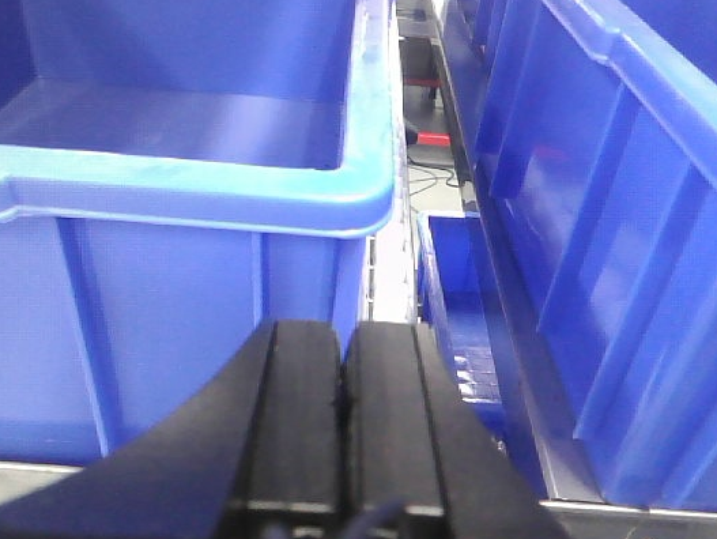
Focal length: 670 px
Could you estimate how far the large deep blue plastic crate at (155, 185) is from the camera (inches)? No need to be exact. 8 inches
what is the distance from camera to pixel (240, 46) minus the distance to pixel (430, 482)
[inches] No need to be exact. 20 inches
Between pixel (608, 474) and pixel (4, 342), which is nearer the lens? Pixel (4, 342)
